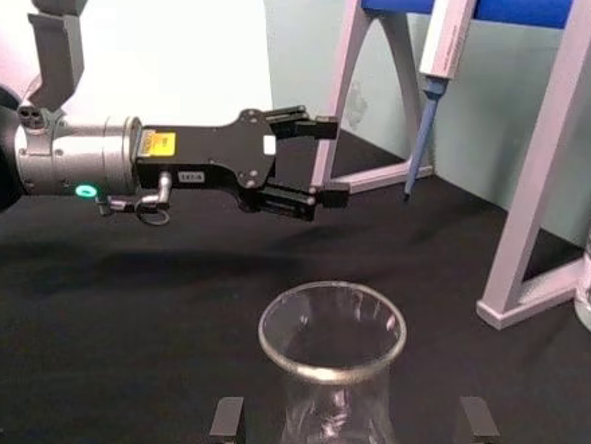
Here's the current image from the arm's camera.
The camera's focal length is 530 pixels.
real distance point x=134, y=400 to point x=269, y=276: 0.163 meters
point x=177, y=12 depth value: 1.002 meters
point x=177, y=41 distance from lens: 1.023 meters
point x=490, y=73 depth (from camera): 0.546 meters
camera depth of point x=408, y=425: 0.306 meters
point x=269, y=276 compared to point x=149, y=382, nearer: point x=149, y=382
